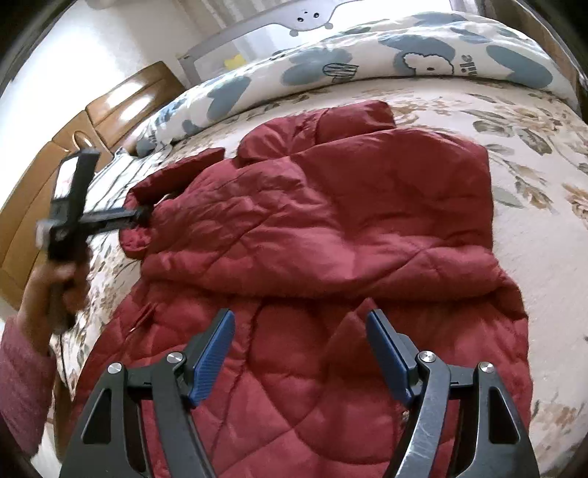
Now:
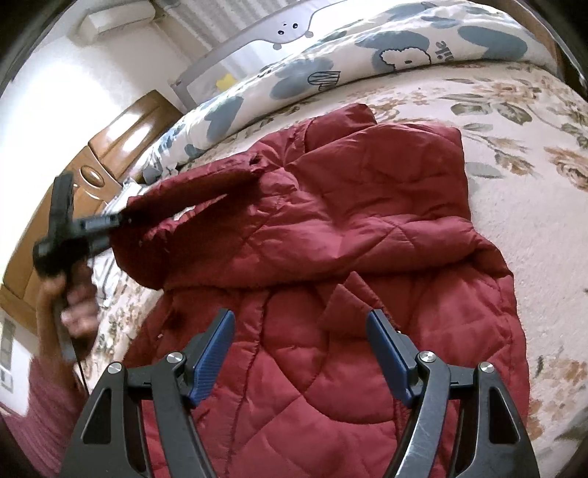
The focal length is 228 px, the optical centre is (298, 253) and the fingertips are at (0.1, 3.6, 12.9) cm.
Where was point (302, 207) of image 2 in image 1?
[310, 210]
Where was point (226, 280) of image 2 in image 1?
[212, 281]
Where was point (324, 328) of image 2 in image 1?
[326, 359]
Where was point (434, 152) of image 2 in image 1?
[467, 171]
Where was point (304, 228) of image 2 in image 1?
[310, 236]
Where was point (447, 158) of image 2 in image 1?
[478, 180]
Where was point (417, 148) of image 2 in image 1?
[449, 163]
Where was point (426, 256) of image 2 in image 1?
[450, 288]
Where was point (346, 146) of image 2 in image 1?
[367, 145]
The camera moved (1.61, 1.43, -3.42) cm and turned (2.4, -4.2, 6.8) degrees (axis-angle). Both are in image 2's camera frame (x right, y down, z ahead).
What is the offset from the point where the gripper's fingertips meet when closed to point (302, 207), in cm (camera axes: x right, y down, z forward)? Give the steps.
In image 1: (310, 210)
Lens distortion: small
Corrected for the turn = (310, 210) rotated by (-2.4, 4.2, -6.8) degrees = (322, 217)
Shift in x = 322 - 302 = 20 px
Pixels from centre = 322 - 298 = 24 px
Depth = (focal length · move right - pixels from centre · move ahead) / shift = (228 · 1.61 - 24 · (-3.42)) / 20 = (367.08 - (-82.08)) / 20 = 449.16 / 20 = 22.5 cm
Right of the camera = (x - centre x) · depth / focal length = (302 - 298) · 22.5 / 228 = 0.4 cm
Down from the camera = (y - centre y) · depth / focal length = (207 - 253) · 22.5 / 228 = -4.5 cm
From the fingertips = (right, down, depth) - fingertips = (0.4, -4.5, 22.5) - (0.1, 3.6, 12.9) = (0.3, -8.1, 9.6) cm
Between the fingers? no
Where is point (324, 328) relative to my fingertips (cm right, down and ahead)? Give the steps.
In image 1: (326, 359)
Lens distortion: too large to triangulate
Depth by eye ≈ 16.3 cm
Right of the camera ≈ 1.9 cm
Down from the camera ≈ 5.6 cm
From the fingertips = (right, down, depth) - fingertips = (1.9, 5.6, 16.3) - (0.1, 3.6, 12.9) = (1.8, 2.0, 3.4) cm
Between the fingers? no
